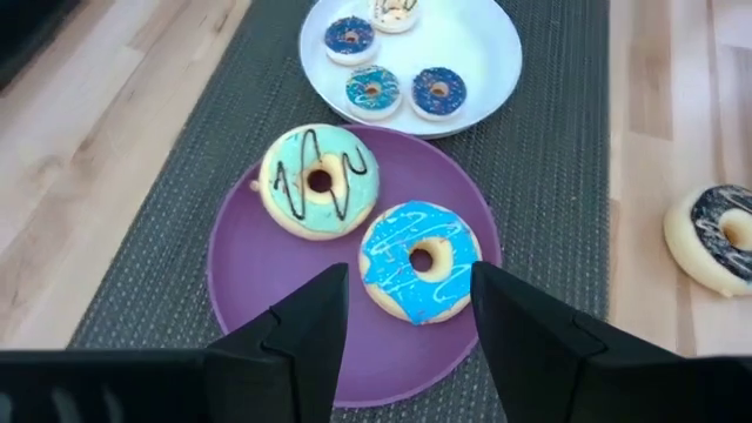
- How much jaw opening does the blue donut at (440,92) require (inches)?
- Best guess: 1.8 inches.
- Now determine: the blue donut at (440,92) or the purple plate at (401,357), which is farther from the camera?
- The blue donut is more distant.
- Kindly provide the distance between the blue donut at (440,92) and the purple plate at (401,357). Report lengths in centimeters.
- It comes to 21.4 centimeters.
